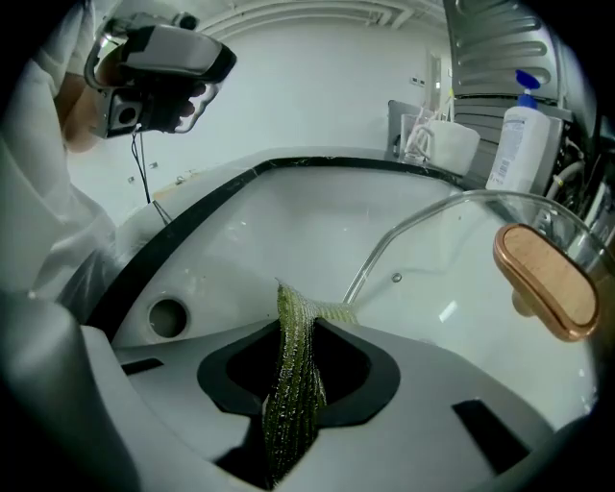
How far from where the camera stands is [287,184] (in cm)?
20.4

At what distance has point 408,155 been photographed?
27.2cm

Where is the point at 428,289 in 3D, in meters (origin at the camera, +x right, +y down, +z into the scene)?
(0.178, 0.065, 0.169)

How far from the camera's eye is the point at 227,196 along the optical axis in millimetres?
109

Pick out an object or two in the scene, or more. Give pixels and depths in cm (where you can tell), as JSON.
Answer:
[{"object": "lid", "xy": [405, 231], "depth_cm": 17.5}, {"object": "wooden knob", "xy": [544, 280]}]

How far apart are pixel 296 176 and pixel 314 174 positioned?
28 mm

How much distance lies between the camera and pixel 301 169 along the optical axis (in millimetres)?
204

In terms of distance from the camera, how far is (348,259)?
179 mm

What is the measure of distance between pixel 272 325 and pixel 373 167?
0.779ft

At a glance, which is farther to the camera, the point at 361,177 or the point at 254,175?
the point at 361,177

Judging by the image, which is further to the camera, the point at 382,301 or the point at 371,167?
the point at 371,167

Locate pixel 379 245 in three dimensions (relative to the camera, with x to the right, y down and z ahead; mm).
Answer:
(96, 0, 177)

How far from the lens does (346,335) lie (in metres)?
0.074

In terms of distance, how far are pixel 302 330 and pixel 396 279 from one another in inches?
6.15

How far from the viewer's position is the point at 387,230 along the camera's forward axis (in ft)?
0.621

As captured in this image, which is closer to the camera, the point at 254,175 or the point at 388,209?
the point at 254,175

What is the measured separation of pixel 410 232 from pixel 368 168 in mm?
113

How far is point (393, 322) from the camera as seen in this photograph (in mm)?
149
